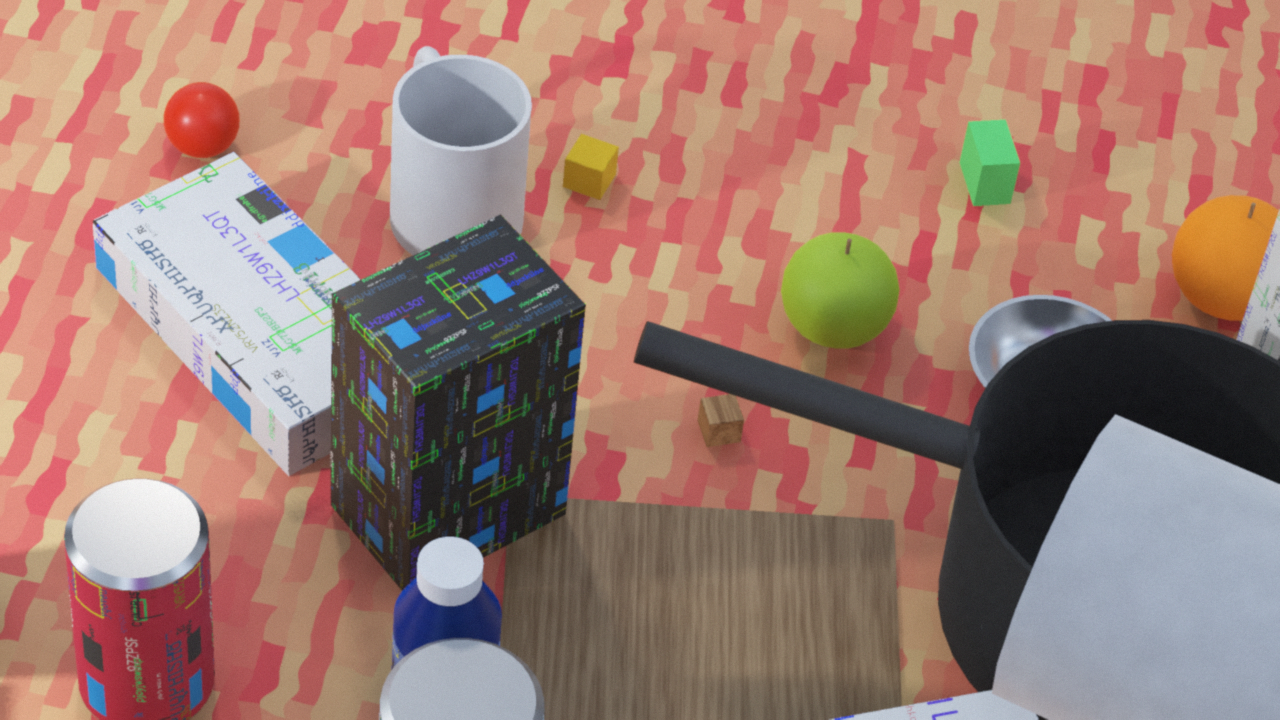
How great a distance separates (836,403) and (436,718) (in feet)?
0.865

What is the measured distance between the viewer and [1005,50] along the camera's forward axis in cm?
187.5

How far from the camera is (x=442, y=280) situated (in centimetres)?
149.0

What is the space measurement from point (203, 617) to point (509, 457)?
0.176m

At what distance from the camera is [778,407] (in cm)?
151.3

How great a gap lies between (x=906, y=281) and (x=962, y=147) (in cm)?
11.7

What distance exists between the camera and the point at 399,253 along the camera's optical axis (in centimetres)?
172.4

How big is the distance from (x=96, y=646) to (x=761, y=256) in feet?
1.564

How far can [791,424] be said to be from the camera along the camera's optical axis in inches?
65.47

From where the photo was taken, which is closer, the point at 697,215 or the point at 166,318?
the point at 166,318

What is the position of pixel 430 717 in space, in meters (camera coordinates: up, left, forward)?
(-0.160, 0.094, 1.385)

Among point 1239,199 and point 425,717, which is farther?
point 1239,199

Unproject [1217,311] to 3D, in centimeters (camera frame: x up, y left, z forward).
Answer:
(2.7, -31.9, 171.3)

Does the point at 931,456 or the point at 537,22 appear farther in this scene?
the point at 537,22

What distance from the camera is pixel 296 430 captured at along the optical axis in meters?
1.589

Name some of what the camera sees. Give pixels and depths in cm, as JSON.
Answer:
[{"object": "block", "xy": [989, 162], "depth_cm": 176.1}, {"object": "can", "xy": [141, 601], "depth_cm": 141.7}]

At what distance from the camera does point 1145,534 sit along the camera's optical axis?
0.927 meters

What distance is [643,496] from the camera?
1.622 m
